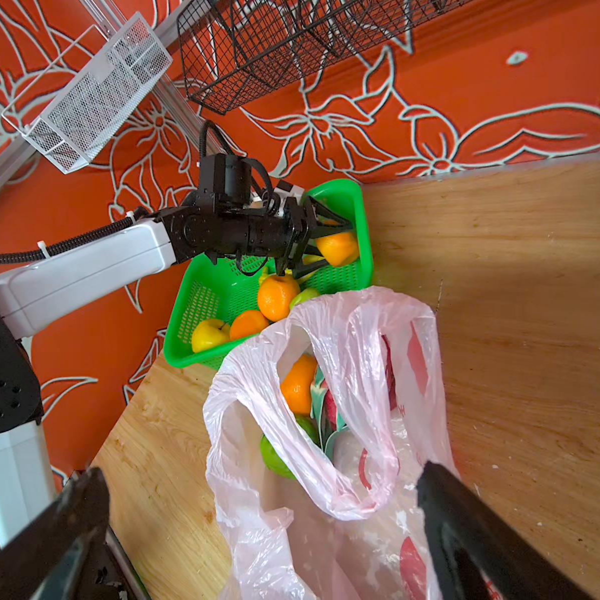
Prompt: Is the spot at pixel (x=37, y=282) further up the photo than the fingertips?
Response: Yep.

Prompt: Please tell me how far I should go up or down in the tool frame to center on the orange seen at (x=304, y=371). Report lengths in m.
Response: Go 0.189 m down.

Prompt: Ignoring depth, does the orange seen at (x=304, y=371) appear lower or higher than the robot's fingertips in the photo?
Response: In the photo, the orange seen at (x=304, y=371) appears higher than the robot's fingertips.

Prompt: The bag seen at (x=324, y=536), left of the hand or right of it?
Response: Right, that's it.

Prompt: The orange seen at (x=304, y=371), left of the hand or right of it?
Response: Right, that's it.

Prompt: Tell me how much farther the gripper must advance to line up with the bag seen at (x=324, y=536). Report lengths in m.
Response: Approx. 0.152 m.

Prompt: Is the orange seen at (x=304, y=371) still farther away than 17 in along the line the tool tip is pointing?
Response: Nope

